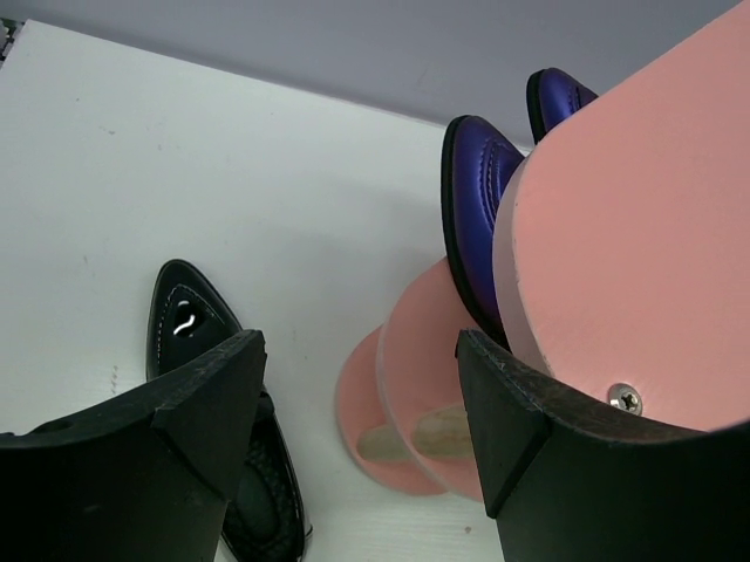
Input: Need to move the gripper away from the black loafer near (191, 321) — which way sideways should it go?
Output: right
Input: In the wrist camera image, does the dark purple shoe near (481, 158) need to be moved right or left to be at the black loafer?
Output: left
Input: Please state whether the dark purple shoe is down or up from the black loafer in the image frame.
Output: up
